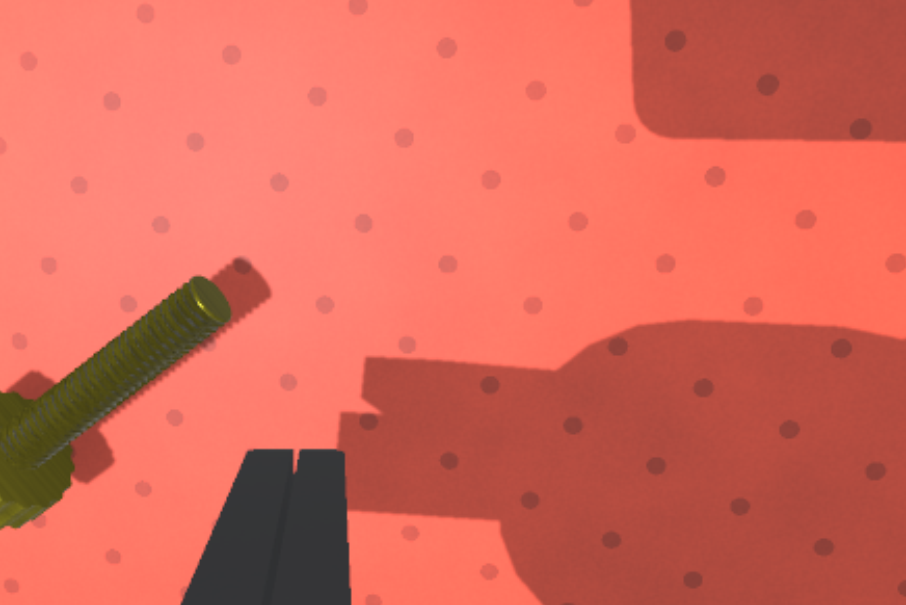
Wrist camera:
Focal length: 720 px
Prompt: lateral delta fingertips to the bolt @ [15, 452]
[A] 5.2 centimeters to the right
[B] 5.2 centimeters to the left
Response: [B] 5.2 centimeters to the left

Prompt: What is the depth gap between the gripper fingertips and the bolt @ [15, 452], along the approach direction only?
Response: 2.0 centimeters.

